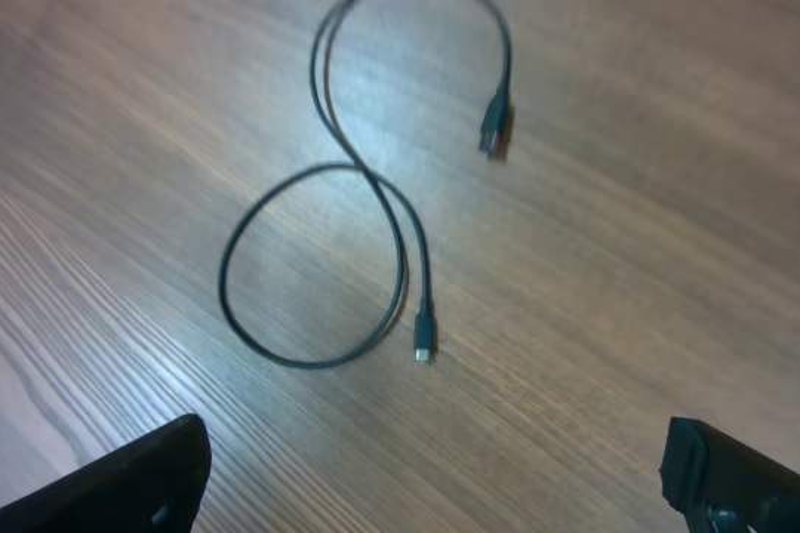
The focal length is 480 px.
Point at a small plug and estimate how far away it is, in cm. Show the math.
Position in the image: (497, 113)
Endpoints: (488, 155), (501, 92)
Span in pixels = sqrt((501 - 488)**2 + (155 - 92)**2) = 64 px
Real span ~ 4.4 cm
Distance = focal length * real span / span in pixels = 480 * 4.4 / 64 = 33.0 cm
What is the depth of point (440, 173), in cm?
33.3
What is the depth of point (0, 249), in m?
0.42
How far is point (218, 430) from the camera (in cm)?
35.4
